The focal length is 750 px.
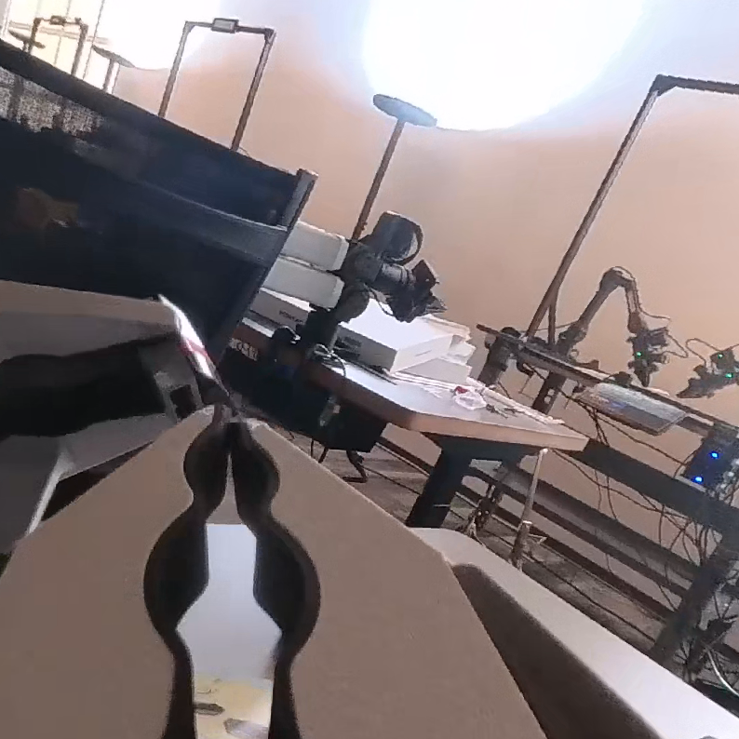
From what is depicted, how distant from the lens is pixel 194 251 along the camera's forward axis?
86.9 cm

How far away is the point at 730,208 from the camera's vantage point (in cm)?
395.7

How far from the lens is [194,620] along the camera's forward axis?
1.216 feet

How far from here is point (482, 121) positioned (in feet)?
15.737
